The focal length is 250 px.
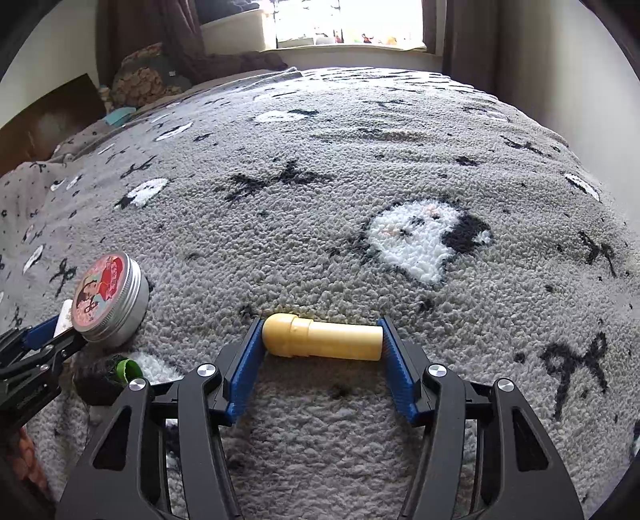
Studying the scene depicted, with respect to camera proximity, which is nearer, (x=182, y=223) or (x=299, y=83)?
(x=182, y=223)

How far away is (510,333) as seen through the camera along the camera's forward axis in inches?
4.00

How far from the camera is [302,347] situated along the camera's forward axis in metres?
0.105

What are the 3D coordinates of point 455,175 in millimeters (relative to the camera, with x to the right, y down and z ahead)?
(125, -81, 193)

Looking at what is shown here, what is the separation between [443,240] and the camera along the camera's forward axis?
14.8 cm

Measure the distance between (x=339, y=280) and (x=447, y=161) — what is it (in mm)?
184

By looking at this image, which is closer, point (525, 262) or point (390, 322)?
point (390, 322)

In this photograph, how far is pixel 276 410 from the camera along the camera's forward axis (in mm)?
95

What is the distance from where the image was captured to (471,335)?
10.6 centimetres

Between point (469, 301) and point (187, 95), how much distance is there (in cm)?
129.4

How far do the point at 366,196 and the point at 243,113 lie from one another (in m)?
0.331

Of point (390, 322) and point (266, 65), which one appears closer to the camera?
point (390, 322)

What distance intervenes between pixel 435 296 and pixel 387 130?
0.235 m

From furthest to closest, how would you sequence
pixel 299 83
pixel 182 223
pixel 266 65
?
pixel 266 65, pixel 299 83, pixel 182 223

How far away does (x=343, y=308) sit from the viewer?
0.409ft

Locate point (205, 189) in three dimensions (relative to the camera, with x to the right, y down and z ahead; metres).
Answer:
(-0.111, -0.072, 0.214)

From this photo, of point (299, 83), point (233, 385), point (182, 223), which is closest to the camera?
point (233, 385)

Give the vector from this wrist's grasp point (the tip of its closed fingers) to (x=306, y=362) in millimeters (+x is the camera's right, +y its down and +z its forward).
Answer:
(-7, 10, -20)

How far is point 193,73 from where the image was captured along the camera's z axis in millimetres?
975

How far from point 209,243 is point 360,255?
4.16 inches

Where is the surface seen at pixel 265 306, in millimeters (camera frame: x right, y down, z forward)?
(-29, 23, 129)

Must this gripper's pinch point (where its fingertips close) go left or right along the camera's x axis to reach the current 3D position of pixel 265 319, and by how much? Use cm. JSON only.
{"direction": "left", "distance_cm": 2.9}

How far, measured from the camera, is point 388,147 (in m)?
0.235

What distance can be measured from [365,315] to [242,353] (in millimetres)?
63

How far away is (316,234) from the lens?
16.0 centimetres

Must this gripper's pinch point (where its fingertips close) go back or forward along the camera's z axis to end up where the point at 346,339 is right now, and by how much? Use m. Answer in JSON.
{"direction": "back", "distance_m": 0.027}

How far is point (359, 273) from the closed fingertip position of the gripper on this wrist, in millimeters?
39
